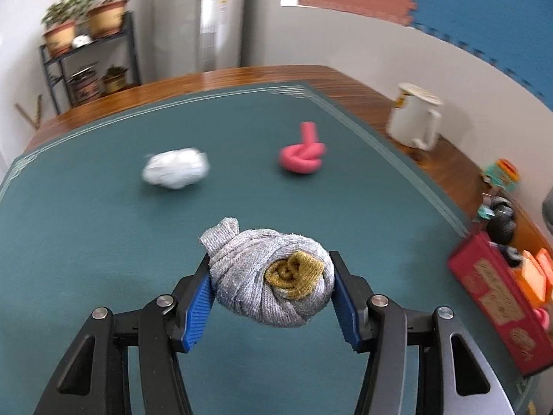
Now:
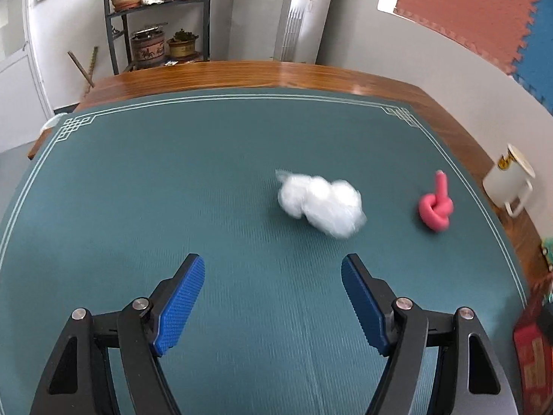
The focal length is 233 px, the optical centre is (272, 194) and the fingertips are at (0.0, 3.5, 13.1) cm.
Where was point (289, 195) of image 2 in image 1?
[148, 169]
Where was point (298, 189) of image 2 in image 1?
[154, 163]
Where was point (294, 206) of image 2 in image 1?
[153, 177]
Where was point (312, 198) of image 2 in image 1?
[163, 166]
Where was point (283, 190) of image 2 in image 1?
[145, 167]
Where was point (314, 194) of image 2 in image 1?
[164, 162]
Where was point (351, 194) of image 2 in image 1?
[194, 154]
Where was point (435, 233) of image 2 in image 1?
[303, 176]
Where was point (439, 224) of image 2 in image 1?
[305, 166]
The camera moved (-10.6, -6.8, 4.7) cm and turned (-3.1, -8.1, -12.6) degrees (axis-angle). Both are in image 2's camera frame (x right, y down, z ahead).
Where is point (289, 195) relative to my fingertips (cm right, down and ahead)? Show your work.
Match in image 1: (148, 169)
Lens distortion: too large to triangulate
Depth ≈ 20.0 cm
Right of the camera = (x - centre x) · depth / focal length = (289 - 272) · 20.0 / 233 = 1.5 cm
Down from the camera = (y - centre y) · depth / focal length = (195 - 194) · 20.0 / 233 = 0.1 cm
From the fingertips = (right, down, depth) - fingertips = (1.5, 0.1, 20.0) - (0.0, 3.5, 13.1) = (1.5, -3.4, 6.9) cm
Between the fingers? no
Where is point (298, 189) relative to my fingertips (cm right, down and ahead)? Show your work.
Match in image 1: (154, 163)
Lens distortion: too large to triangulate
Depth ≈ 19.8 cm
Right of the camera = (x - centre x) · depth / focal length = (298 - 272) · 19.8 / 233 = 2.2 cm
Down from the camera = (y - centre y) · depth / focal length = (189 - 194) · 19.8 / 233 = -0.4 cm
From the fingertips = (right, down, depth) - fingertips = (2.2, -0.4, 19.8) - (0.0, 3.5, 13.1) = (2.2, -3.9, 6.7) cm
Between the fingers? no
